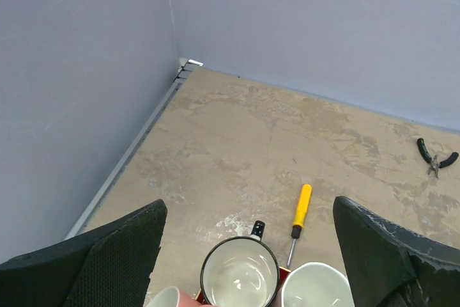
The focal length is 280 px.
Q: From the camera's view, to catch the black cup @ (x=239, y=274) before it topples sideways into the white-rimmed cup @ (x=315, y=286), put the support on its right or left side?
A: right
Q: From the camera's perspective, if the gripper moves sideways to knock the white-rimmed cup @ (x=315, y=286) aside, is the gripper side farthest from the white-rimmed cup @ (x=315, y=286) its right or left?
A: left
